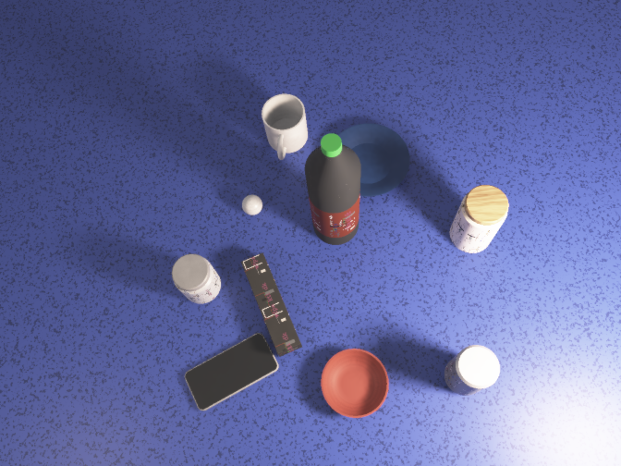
Say whether the can at (471, 370) is located less than 0.36 m from the camera that shot this.
nope
Is the phone at (231, 372) out past 0.43 m from the camera?
yep
Which is nearer to the camera, would you say: the bottle at (334, 190) or pixel (454, 243)?
bottle at (334, 190)
please estimate depth for the jar at (196, 278)
(in meters) Number only.
0.99
What's the camera depth reading for pixel (248, 188)? (in meters) Number only.
1.15
The phone at (231, 372) and the can at (471, 370): distance? (in meters) Number only.
0.41
I'd like the distance from the camera to pixel (152, 401). (in meters) Number only.
1.01
How far from the camera would you say pixel (348, 238) is? (in meters) Number only.
1.08
